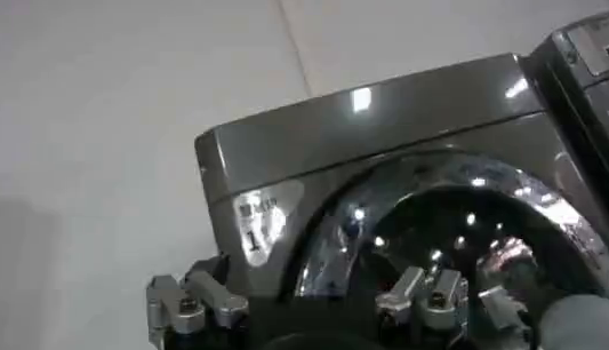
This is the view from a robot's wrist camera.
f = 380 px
how far apart the surface at (x=159, y=153) and the surface at (x=608, y=66)
[centimetres] -> approx. 129 centimeters
I want to know how far the surface at (x=607, y=240) is from the camera. [centimetres] -> approx. 65 centimeters
Please estimate how far the surface at (x=242, y=201) lies from the surface at (x=65, y=110). [centimetres] -> approx. 116 centimeters
Depth of the surface at (x=159, y=153) from the viewer (centimetres)? -> approx. 137 centimeters
Does the surface at (x=242, y=201) appear deeper in the image than the surface at (x=154, y=79)? Answer yes or no. -> no
does the surface at (x=57, y=109) sit further than 110 centimeters away from the lens
Answer yes or no. -> yes
How far is the surface at (x=608, y=66) from where the picture was taken (centimetres)? -> approx. 74 centimeters
